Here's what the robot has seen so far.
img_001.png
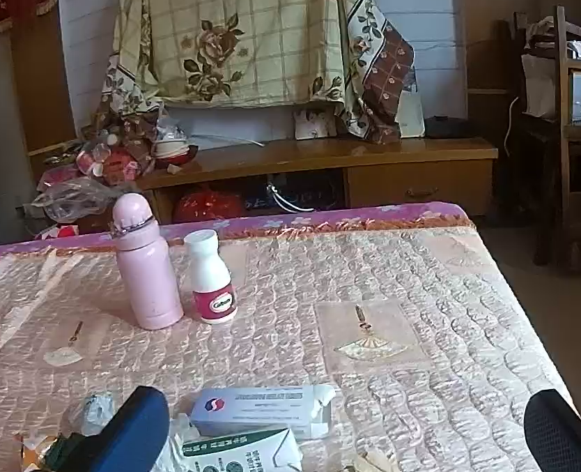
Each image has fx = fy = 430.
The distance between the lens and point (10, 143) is 185.2 centimeters.
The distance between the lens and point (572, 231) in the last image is 117.3 centimeters.
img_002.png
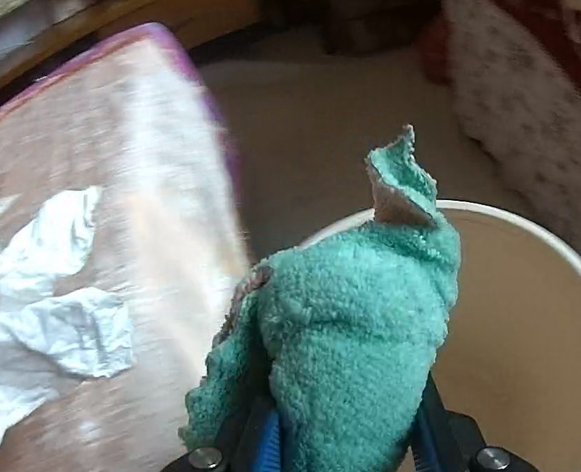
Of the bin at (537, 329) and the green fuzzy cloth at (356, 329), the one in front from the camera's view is the green fuzzy cloth.
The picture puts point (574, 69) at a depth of 40.6 centimeters.
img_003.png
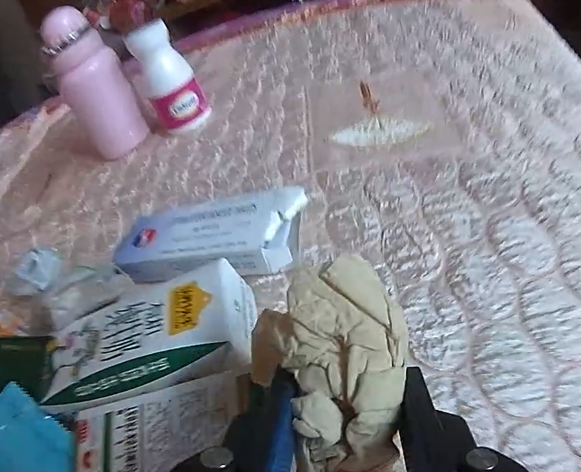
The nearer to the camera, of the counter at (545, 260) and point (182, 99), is the counter at (545, 260).
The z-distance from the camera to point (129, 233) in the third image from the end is 46.9 centimeters.
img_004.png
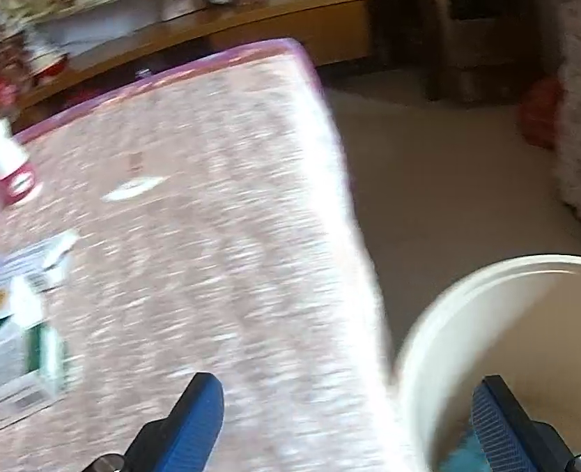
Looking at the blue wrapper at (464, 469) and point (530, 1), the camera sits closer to the blue wrapper at (464, 469).
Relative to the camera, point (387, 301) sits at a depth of 79.6 centimeters.
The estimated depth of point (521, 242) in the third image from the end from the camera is 28.8 centimeters.
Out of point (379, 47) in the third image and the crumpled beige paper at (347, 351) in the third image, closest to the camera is the crumpled beige paper at (347, 351) in the third image.
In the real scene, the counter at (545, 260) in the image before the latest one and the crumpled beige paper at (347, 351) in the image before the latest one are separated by 13.1 centimeters, point to point.
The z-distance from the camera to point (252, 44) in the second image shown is 155.9 centimeters.
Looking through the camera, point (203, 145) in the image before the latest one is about 36.4 centimeters away.
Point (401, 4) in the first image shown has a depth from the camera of 149.0 centimeters.
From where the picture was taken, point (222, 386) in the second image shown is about 11.1 centimeters away.
